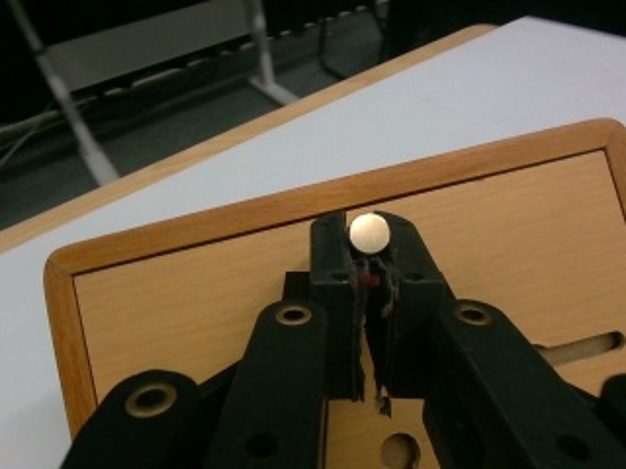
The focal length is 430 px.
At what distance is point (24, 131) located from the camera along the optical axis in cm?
149.5

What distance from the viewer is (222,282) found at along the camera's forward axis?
0.108m

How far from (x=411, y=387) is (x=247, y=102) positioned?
1.830 meters

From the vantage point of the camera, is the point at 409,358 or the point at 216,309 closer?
the point at 409,358

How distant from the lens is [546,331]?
0.340ft

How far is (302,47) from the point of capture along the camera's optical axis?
2.093 m

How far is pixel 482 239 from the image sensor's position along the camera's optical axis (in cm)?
10.9

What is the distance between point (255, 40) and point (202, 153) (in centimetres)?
148.5

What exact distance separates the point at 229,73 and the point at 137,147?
0.651 metres

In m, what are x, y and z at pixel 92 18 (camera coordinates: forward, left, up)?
(1.379, 0.715, 0.702)

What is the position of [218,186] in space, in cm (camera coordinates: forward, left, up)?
(32.7, 7.3, 3.7)

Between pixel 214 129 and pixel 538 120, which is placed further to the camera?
pixel 214 129

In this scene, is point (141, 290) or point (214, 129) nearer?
point (141, 290)

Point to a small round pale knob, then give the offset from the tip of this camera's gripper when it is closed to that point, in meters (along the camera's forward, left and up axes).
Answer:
(370, 233), offset (-0.028, 0.000, 0.008)

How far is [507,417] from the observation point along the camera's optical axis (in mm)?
49

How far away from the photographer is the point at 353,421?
98 mm

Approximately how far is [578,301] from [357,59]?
2010mm

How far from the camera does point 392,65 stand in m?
0.490
